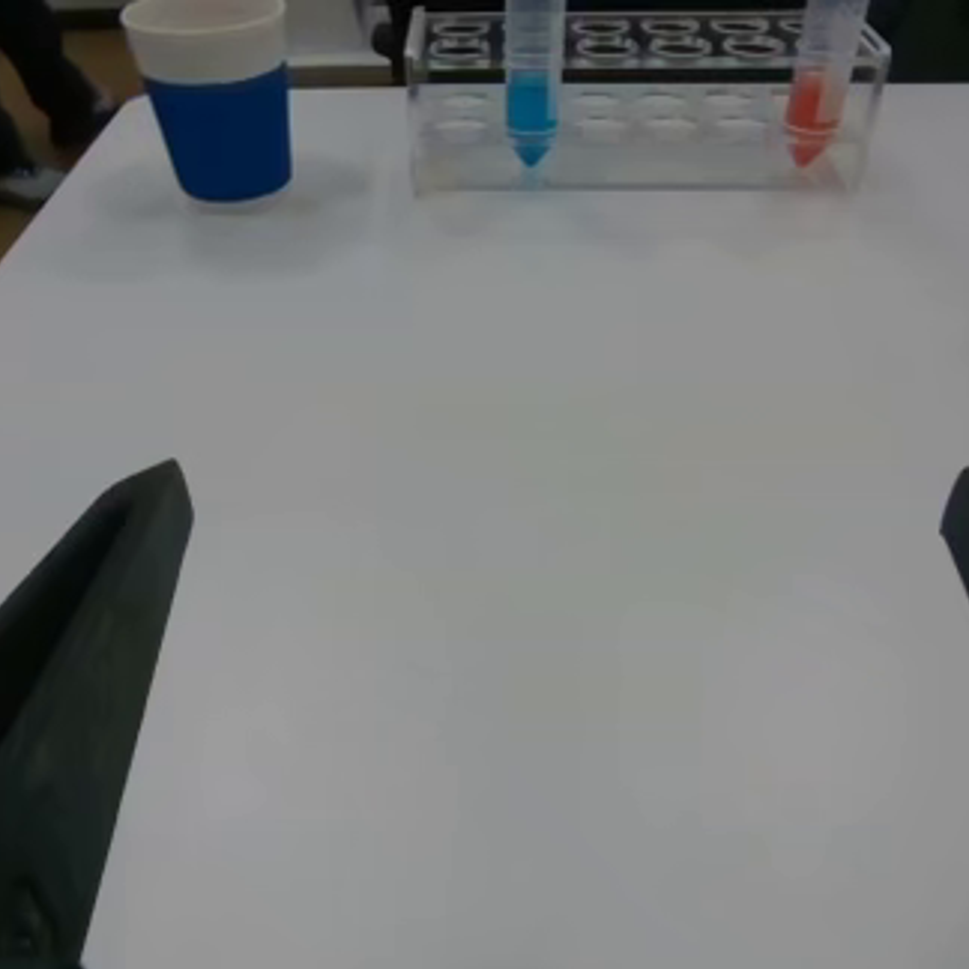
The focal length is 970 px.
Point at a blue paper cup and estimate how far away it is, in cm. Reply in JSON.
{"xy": [204, 43], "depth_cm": 43.3}
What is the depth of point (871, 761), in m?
0.260
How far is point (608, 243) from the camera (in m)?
0.471
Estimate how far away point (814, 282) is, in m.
0.445
